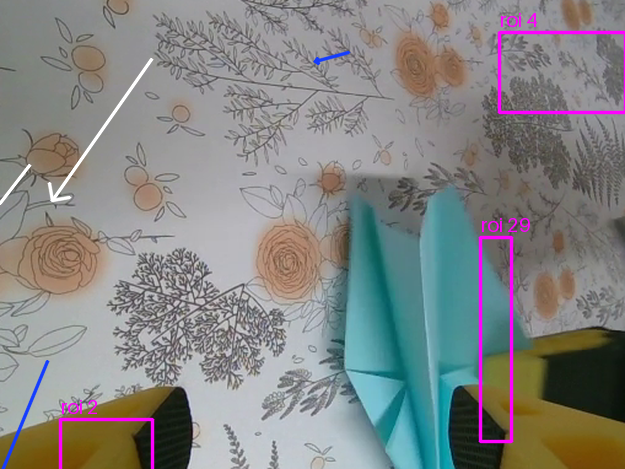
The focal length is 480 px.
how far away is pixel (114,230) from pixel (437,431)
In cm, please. 18.4
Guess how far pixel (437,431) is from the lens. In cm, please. 24.4
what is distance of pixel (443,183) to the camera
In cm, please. 33.1
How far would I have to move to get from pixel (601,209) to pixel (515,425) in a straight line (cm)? 49.6
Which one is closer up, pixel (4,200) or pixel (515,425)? pixel (515,425)
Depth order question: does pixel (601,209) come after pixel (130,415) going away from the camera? yep
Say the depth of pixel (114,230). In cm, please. 19.5
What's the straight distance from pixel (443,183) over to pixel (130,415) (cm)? 28.8
